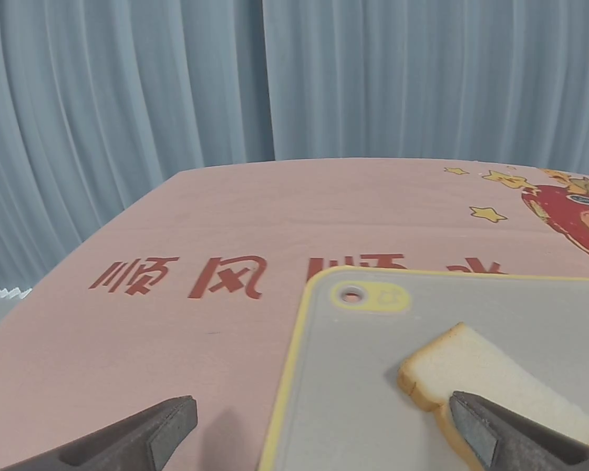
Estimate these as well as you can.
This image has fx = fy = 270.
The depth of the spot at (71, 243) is 50.0 inches.
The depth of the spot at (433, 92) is 30.9 inches.
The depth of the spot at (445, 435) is 2.8 inches.
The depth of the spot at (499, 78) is 28.2 inches.
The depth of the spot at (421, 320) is 4.9 inches.
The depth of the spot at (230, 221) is 10.2 inches.
